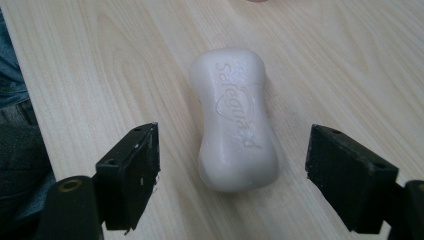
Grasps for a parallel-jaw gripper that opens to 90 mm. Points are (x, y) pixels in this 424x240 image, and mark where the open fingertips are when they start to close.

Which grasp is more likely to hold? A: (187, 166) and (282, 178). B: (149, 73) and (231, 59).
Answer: A

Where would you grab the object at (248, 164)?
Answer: [[186, 125], [274, 116]]

